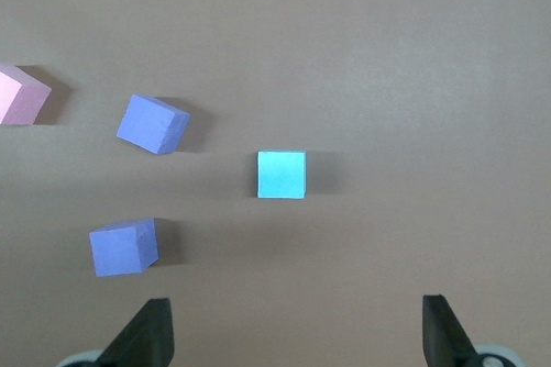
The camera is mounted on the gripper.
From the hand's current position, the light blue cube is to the left.
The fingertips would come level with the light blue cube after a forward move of 14.8 inches.
